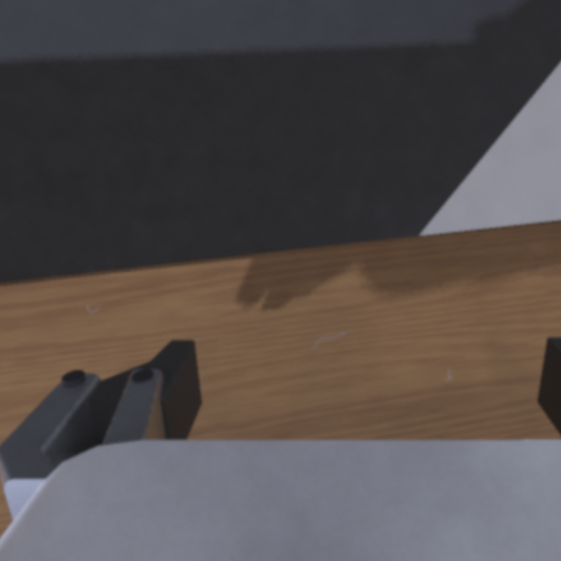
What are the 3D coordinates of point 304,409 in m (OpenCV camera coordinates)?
(0.008, 0.041, 0.147)

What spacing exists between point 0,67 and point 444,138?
0.564 meters

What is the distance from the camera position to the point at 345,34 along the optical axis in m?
0.442

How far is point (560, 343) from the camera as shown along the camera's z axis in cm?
10.6

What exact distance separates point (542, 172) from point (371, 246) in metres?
1.220

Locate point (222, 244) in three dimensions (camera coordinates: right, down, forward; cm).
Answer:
(-11.8, -7.7, 94.7)

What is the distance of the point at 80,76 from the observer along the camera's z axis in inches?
18.26

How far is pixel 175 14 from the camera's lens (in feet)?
1.322

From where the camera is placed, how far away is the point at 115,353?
15.0 centimetres

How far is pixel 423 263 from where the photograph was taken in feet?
0.534

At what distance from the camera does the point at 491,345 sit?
6.07 inches

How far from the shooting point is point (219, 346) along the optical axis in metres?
0.152

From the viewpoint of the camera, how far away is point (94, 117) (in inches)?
20.77

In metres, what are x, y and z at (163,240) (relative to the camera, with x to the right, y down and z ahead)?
(-0.223, -0.080, 0.889)
